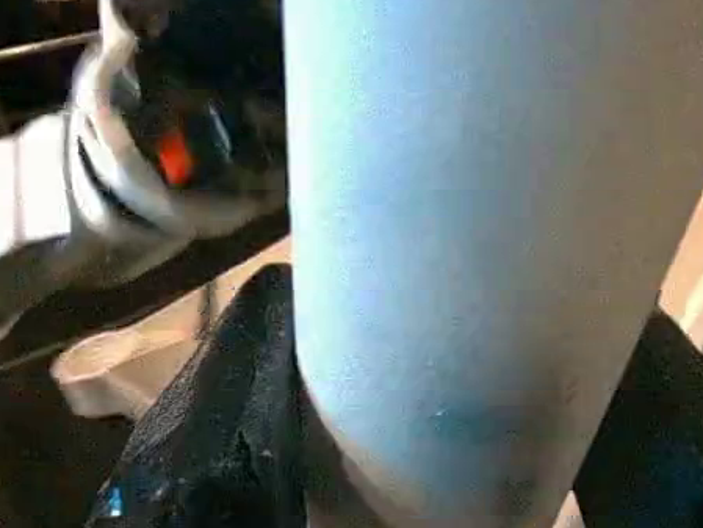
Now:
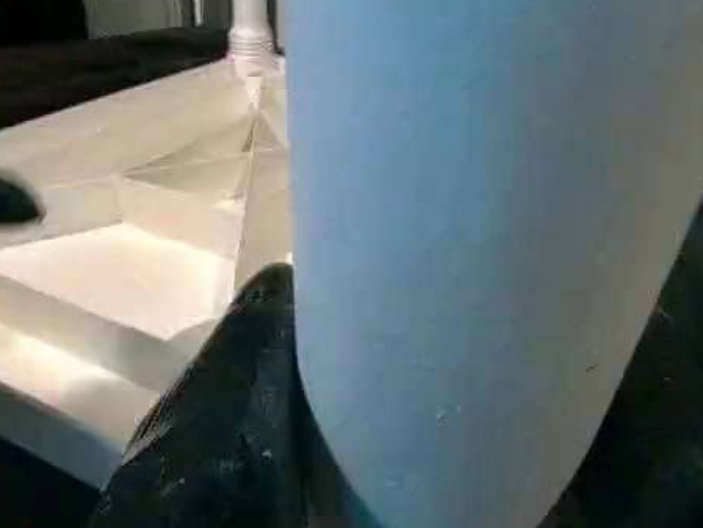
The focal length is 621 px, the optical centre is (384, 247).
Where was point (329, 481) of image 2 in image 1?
on the gripper
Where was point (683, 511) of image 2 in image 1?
on the gripper
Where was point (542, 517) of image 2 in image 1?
on the gripper
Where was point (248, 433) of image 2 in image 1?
on the gripper
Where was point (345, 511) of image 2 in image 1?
on the gripper
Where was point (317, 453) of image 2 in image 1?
on the gripper
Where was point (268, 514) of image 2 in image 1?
on the gripper
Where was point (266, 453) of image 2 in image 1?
on the gripper
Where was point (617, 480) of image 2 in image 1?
on the gripper
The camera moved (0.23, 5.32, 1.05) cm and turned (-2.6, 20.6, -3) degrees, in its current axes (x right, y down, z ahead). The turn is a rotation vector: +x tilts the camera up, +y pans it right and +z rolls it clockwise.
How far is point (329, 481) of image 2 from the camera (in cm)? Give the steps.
In image 1: it moves with the camera, so can't triangulate
Depth by eye ≈ 7.6 cm
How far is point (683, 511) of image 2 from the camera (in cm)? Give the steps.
In image 1: it moves with the camera, so can't triangulate
Depth by eye ≈ 6.1 cm
